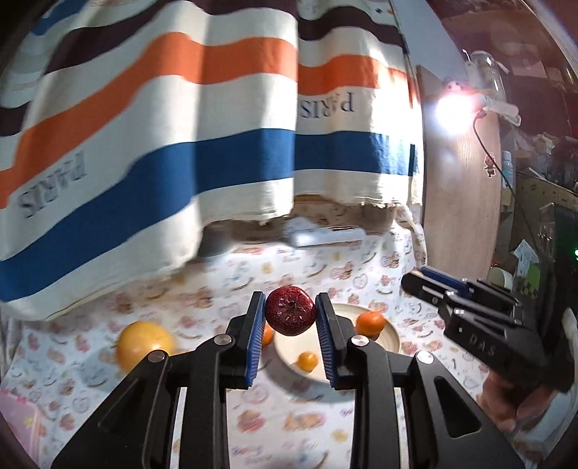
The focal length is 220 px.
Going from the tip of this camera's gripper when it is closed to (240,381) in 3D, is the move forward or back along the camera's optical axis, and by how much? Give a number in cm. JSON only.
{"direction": "back", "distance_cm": 6.5}

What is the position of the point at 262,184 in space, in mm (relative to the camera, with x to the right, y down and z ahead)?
(-29, -65, 251)

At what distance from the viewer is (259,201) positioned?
25.7 centimetres

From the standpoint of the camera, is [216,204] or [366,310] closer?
[216,204]

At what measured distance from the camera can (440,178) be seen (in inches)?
16.11

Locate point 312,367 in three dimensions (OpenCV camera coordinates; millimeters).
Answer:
(33, 171, 262)

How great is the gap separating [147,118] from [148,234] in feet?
0.36

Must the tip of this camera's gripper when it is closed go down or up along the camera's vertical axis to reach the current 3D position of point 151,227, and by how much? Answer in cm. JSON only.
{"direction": "up", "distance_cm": 4.7}

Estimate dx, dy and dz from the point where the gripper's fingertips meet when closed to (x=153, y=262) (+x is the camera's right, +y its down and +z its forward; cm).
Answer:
(-12.4, -1.4, 4.8)

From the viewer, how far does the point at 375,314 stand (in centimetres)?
32.9

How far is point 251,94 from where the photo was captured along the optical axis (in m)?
0.22

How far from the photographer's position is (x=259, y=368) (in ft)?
0.92

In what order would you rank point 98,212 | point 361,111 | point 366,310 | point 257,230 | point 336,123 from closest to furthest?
1. point 98,212
2. point 361,111
3. point 336,123
4. point 366,310
5. point 257,230

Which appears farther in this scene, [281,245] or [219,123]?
[281,245]

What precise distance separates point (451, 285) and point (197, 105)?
1.071ft

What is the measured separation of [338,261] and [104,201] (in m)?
0.37

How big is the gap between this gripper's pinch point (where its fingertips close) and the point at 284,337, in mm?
223

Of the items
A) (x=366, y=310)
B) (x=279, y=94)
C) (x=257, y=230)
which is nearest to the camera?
(x=279, y=94)

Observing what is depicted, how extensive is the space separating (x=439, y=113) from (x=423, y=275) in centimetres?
44.7

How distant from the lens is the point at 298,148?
1.180 ft

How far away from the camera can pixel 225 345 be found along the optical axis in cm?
7.4

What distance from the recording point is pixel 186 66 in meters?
0.17

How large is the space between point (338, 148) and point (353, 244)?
17.9cm

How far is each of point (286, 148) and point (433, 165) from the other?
15.32 inches

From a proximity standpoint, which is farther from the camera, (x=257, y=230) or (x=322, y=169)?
(x=257, y=230)

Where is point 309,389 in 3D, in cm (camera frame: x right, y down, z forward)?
(2.8, 19.3, 23.9)

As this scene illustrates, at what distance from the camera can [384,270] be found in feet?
1.46
